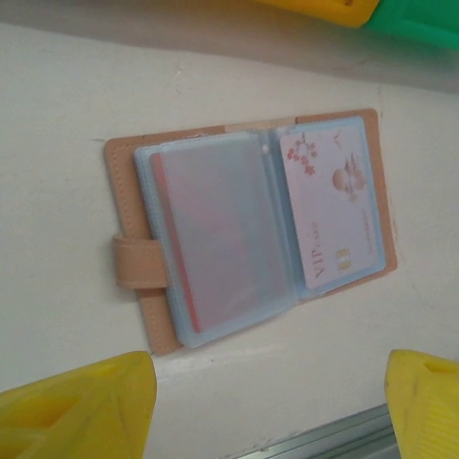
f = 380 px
The maximum extent of the pale pink card seen at (x=332, y=211) is roughly 3.7 in.
The distance of the card holder seen at (x=216, y=240) from the pale pink card seen at (x=332, y=211) is about 2.9 in.
Looking through the camera, the card holder seen at (x=216, y=240) is about 7.3 in away.
